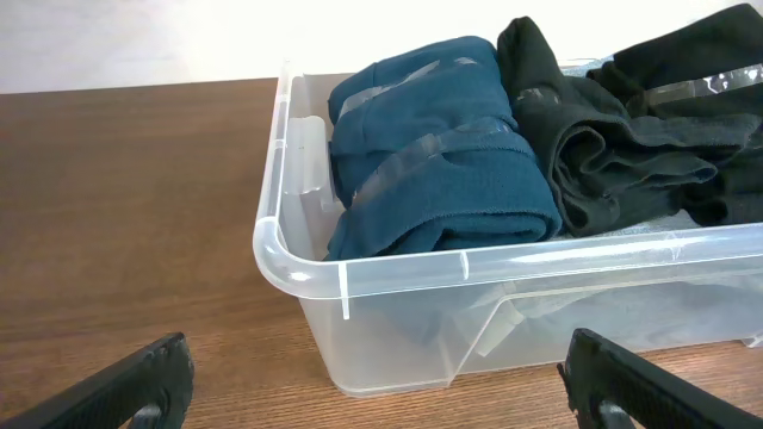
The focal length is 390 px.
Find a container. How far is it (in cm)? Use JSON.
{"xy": [422, 317], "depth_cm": 17.2}
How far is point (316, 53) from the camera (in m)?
0.569
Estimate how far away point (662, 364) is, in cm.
24.5
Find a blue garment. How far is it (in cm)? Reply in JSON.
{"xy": [441, 185], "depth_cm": 18.6}
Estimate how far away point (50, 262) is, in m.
0.306
